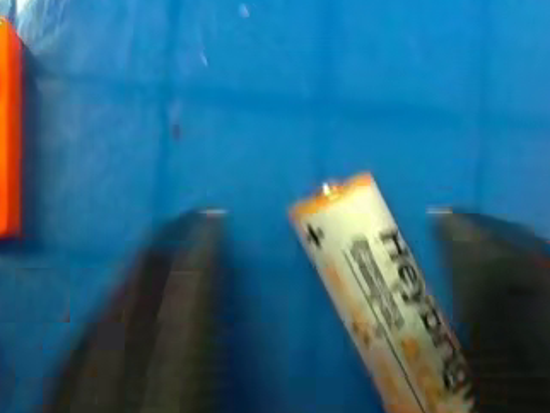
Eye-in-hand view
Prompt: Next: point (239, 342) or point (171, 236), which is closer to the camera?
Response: point (171, 236)

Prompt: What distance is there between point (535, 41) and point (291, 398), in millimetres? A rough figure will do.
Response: roughly 75 millimeters

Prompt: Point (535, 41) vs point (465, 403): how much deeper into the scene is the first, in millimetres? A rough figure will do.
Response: roughly 22 millimeters

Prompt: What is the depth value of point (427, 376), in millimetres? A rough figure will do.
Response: roughly 103 millimeters

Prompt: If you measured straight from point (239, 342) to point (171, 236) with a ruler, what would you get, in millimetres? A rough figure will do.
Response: roughly 31 millimeters

